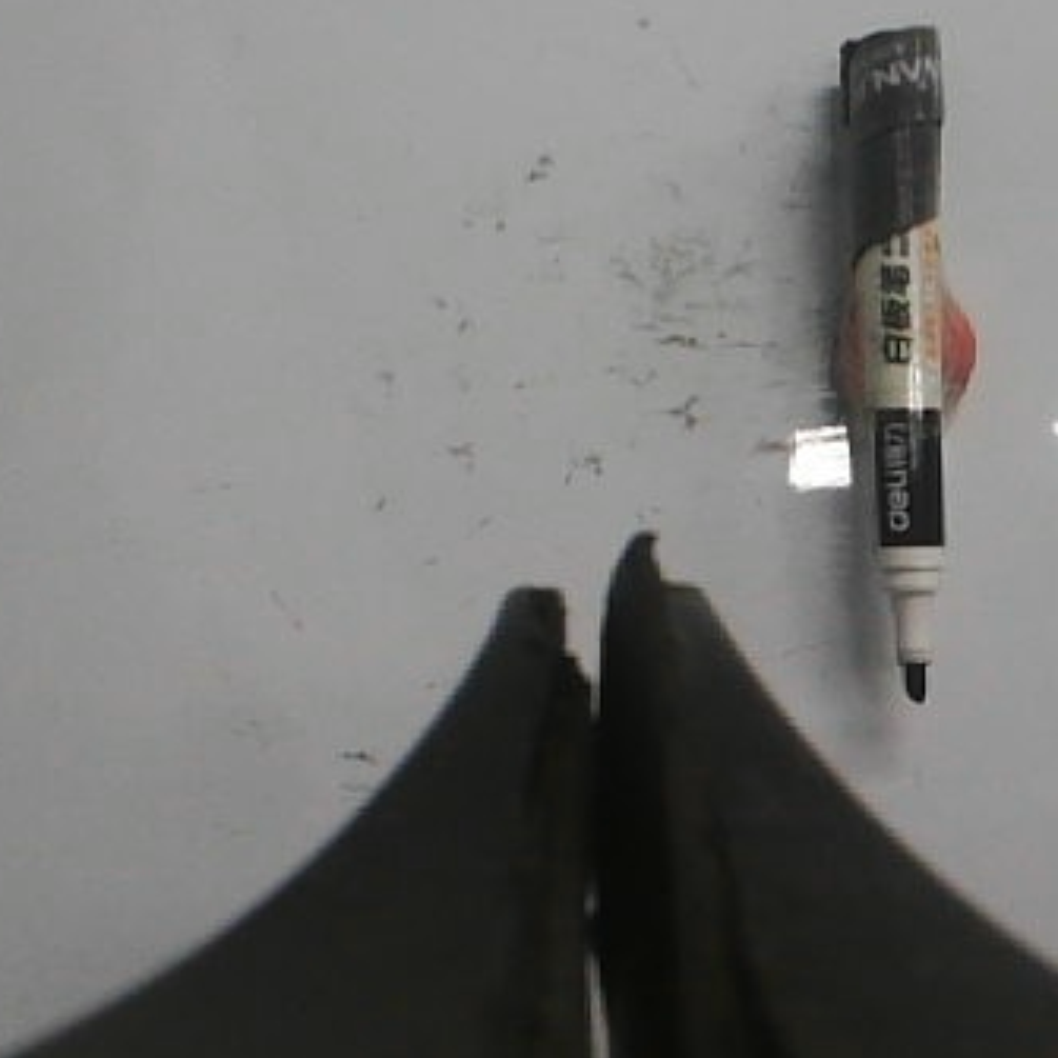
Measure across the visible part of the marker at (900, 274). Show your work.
Real span ≈ 13.7 cm
Endpoints: (892, 34), (915, 700)
Span in pixels = √((915 − 892)² + (700 − 34)²) = 666 px
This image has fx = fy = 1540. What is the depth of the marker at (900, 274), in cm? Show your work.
Distance = focal length × real span / span in pixels = 1540 × 13.7 / 666 = 31.7 cm
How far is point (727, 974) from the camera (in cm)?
6.8
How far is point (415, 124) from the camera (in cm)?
35.6
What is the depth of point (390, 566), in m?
0.341
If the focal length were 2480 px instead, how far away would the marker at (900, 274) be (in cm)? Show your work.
Distance = focal length × real span / span in pixels = 2480 × 13.7 / 666 = 51.0 cm
